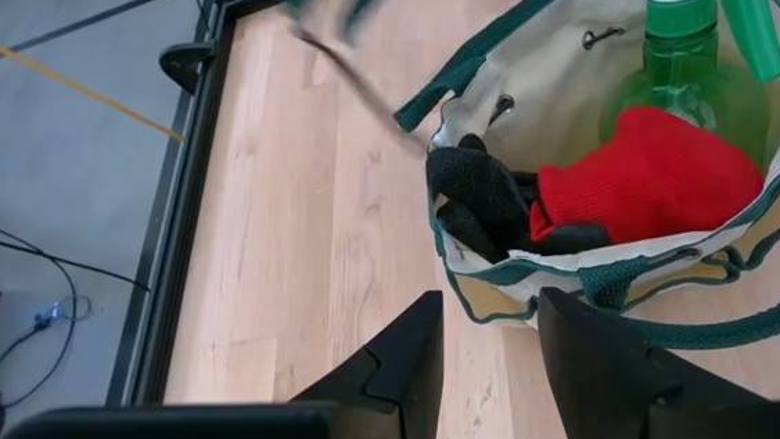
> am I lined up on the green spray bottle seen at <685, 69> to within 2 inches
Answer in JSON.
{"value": false}
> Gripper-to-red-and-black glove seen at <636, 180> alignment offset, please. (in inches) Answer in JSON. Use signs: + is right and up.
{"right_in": 2.9, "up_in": 0.3}
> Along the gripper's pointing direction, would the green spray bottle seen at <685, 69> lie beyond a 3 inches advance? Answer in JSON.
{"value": true}
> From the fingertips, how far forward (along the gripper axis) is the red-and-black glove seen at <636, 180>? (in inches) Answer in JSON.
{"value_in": 3.8}
